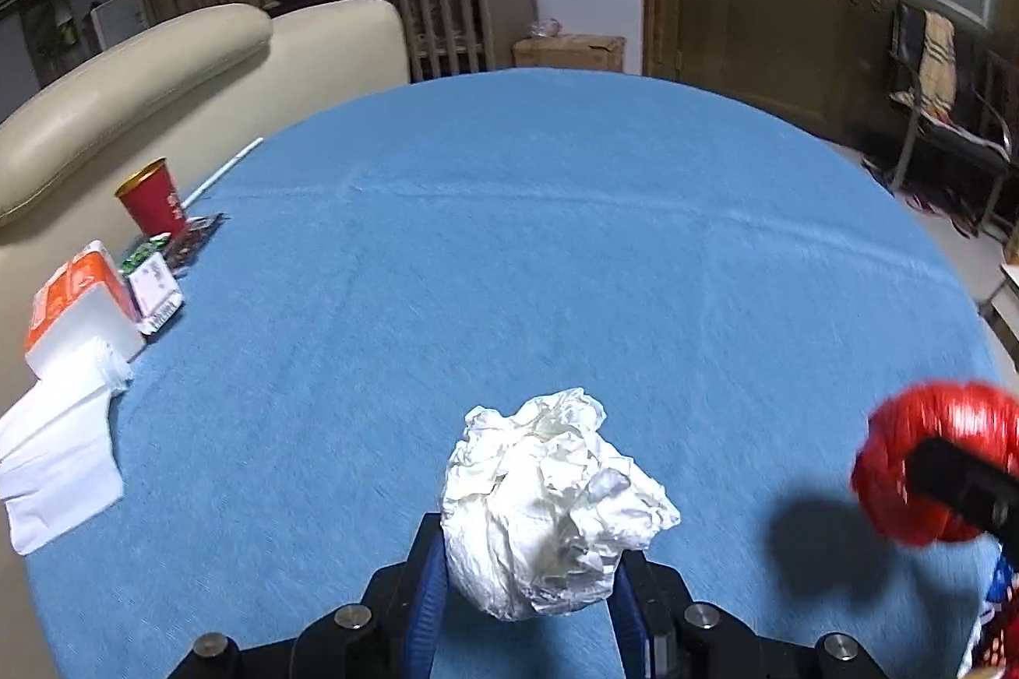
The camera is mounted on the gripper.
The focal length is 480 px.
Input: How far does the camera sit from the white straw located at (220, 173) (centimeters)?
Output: Its depth is about 49 cm.
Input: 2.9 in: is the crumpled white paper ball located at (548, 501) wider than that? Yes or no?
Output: no
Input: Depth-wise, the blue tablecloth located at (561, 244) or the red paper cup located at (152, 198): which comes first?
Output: Closer: the blue tablecloth
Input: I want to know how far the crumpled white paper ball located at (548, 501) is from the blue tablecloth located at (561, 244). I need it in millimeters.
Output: Estimated: 233 mm.
